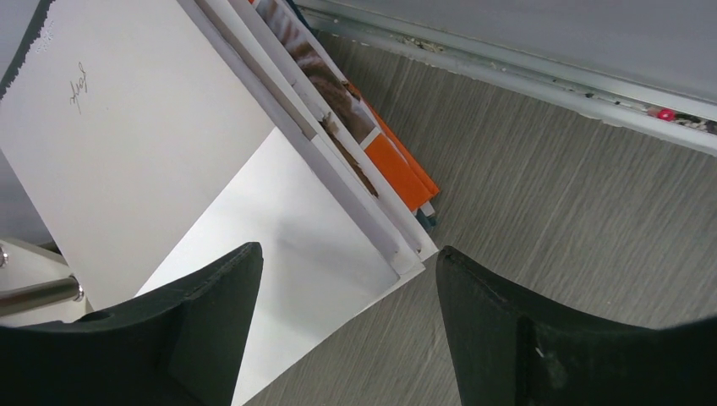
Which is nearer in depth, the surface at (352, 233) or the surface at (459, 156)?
the surface at (352, 233)
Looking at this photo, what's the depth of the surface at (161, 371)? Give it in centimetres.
around 7.4 centimetres
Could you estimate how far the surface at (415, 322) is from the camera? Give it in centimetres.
around 29.1 centimetres
